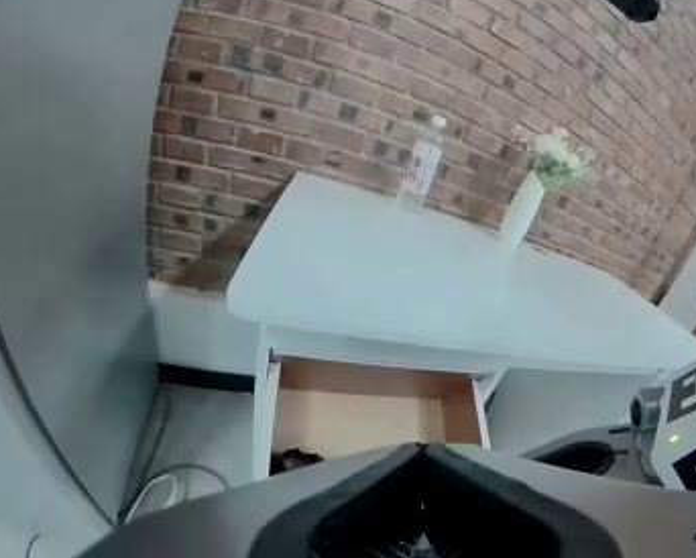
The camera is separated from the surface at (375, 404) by 453 millimetres.
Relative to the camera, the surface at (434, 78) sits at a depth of 657 millimetres.
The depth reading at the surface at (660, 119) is 686 millimetres.
